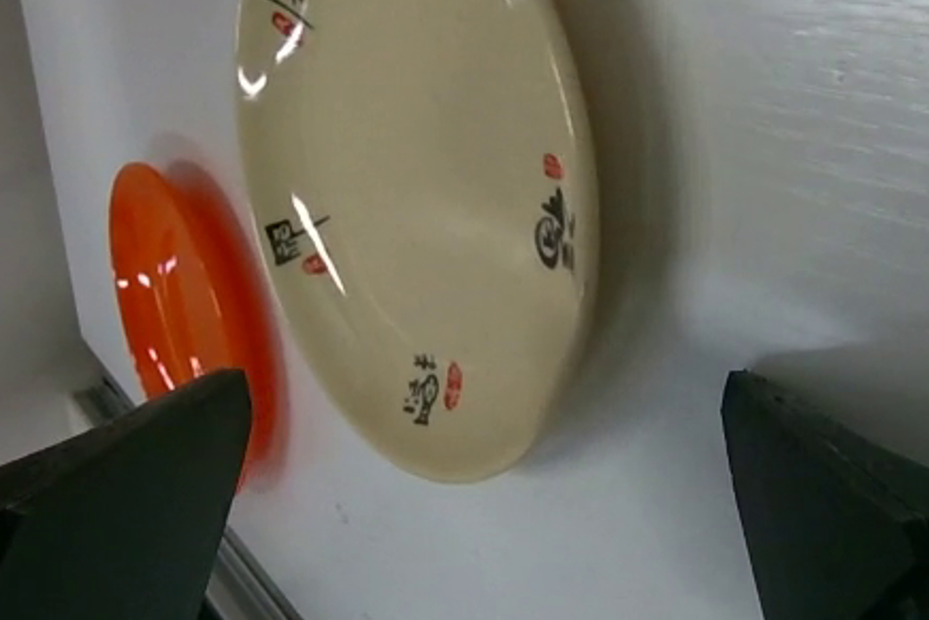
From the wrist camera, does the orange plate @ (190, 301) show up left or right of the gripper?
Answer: From what I can see, left.
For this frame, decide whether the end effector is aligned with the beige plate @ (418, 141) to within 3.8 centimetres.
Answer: Yes.
